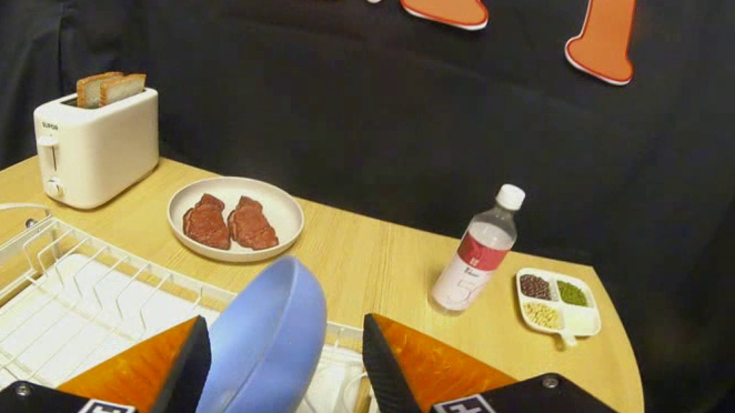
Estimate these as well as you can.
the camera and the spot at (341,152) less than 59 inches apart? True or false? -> True
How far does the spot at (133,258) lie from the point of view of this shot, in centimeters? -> That's 28.0 centimeters.
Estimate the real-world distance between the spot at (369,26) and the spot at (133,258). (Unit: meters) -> Looks like 0.500 meters.
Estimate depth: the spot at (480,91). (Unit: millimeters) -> It's about 543 millimeters away.
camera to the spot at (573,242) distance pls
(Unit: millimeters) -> It's roughly 654 millimeters from the lens.
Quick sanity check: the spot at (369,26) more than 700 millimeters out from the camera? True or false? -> False
